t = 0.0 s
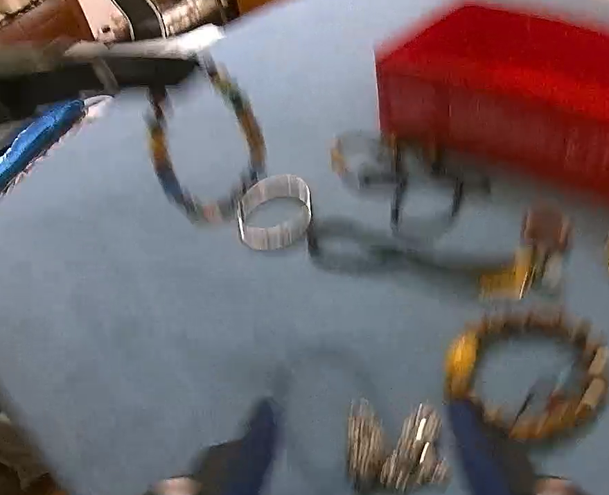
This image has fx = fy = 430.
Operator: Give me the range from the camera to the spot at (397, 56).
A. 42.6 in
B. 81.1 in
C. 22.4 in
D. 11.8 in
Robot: D
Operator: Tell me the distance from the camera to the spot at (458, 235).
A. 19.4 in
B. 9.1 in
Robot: B
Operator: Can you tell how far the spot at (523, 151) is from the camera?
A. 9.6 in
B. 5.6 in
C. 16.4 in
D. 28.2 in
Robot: A
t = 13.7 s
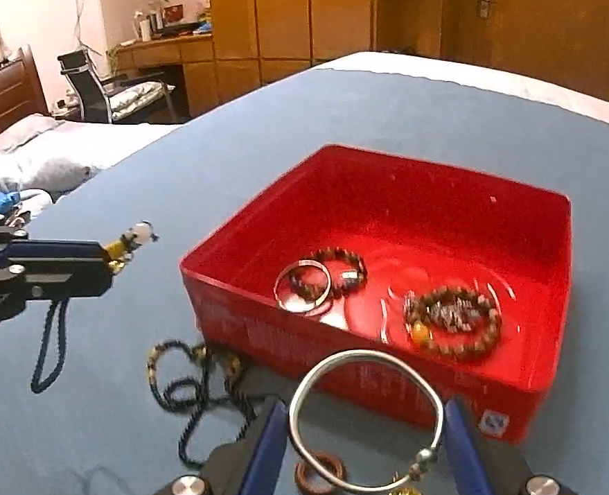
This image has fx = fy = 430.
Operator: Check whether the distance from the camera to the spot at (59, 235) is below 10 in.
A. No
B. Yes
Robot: A
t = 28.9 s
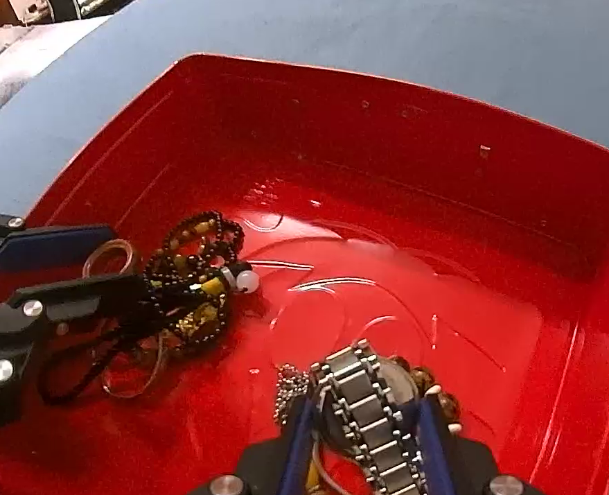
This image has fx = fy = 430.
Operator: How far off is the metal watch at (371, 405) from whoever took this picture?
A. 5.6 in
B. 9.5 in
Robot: A
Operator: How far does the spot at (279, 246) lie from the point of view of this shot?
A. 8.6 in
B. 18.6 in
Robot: A
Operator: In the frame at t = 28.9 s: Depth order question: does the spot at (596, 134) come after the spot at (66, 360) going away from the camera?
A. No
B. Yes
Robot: B
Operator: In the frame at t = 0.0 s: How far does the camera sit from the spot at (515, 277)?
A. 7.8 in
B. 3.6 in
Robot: A
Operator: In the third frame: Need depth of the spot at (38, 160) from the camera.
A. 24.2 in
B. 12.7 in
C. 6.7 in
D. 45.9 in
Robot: B
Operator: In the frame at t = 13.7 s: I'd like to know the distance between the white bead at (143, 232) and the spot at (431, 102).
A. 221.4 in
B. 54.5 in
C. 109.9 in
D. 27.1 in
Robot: D
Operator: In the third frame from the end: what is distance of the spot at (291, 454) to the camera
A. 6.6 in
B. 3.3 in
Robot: A
